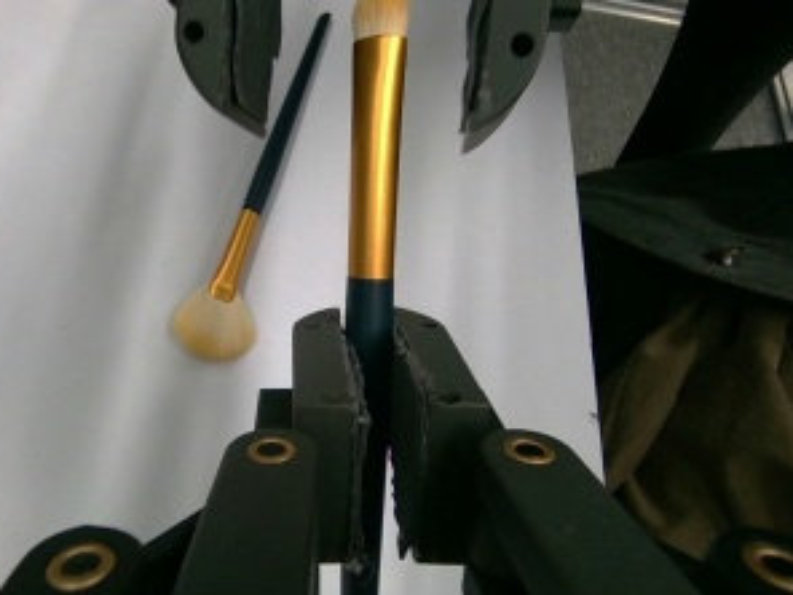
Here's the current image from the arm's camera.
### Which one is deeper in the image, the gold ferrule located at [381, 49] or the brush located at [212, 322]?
the brush

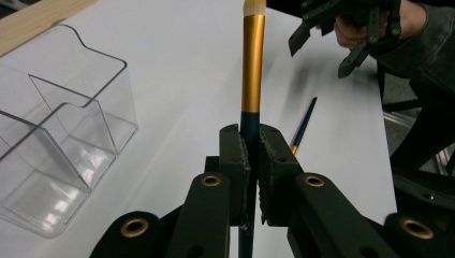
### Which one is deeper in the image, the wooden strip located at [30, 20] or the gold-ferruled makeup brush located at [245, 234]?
the wooden strip

